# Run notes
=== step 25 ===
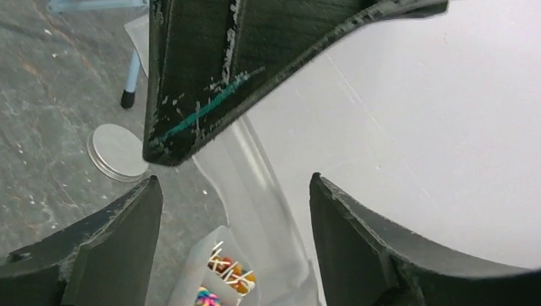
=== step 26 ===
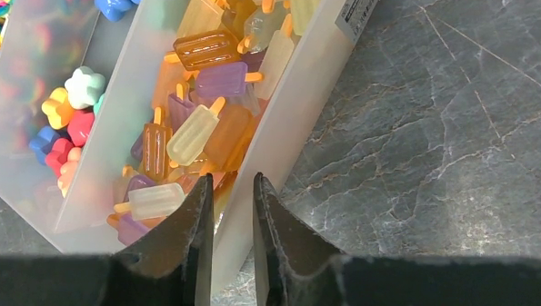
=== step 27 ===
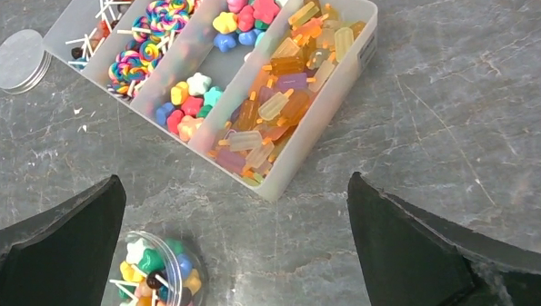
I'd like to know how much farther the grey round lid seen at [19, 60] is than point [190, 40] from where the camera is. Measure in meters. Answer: 0.087
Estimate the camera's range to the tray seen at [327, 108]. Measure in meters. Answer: 0.318
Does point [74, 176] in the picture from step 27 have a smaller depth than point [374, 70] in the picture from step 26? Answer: No
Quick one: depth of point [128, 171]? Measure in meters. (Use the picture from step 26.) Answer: 0.185
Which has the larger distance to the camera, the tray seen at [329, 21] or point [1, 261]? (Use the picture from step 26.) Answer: tray seen at [329, 21]
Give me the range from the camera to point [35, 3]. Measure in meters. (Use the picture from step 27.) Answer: 0.487
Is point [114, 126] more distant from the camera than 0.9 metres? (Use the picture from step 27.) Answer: No
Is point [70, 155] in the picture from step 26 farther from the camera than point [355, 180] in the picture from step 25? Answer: No
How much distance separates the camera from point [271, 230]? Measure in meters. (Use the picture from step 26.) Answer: 0.092
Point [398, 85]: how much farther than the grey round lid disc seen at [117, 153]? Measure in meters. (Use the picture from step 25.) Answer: 0.164
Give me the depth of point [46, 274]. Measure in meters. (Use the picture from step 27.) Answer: 0.085
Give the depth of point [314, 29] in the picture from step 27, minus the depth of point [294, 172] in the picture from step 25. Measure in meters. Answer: -0.394
